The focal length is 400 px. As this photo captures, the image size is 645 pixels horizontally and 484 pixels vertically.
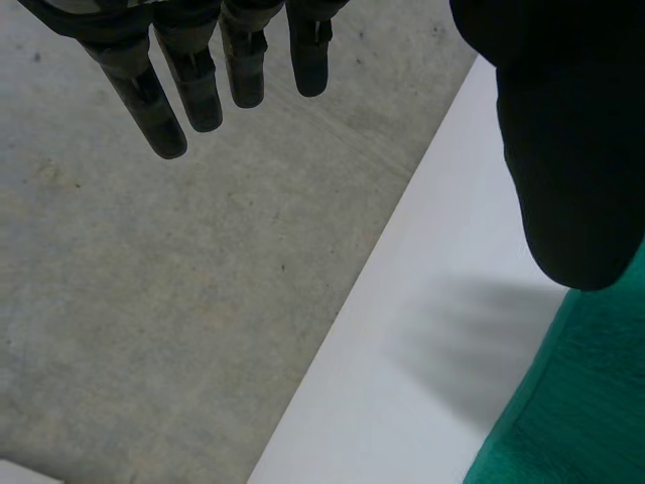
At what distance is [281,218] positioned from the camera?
0.538 metres

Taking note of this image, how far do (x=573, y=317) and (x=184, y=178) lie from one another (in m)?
0.448

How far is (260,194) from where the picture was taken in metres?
0.531

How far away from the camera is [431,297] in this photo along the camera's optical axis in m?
0.357

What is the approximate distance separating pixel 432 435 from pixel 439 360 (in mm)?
55

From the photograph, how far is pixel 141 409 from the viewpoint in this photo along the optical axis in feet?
1.647

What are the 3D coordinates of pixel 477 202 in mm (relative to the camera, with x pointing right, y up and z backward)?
(146, 41, -374)

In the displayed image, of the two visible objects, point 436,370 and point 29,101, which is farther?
point 29,101

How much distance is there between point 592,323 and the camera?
20.5 centimetres

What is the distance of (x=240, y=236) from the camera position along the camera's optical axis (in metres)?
0.526

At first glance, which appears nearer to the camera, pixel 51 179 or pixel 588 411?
pixel 588 411

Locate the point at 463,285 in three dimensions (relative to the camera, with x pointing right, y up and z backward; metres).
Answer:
(0.115, -0.033, -0.325)

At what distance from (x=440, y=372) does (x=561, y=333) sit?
98 mm

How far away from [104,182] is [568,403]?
1.689 ft

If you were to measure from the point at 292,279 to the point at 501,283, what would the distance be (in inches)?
12.20

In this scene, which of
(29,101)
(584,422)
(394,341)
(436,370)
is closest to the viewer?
(584,422)

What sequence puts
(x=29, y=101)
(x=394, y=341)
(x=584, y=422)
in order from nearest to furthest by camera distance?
1. (x=584, y=422)
2. (x=394, y=341)
3. (x=29, y=101)

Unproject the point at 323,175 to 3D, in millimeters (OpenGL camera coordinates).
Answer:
(-1, 96, -550)

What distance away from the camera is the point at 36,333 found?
474 mm

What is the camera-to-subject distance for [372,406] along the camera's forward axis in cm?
35.0

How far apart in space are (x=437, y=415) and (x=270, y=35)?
50.0cm

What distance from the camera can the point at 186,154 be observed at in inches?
19.98

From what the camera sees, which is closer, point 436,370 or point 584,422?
point 584,422
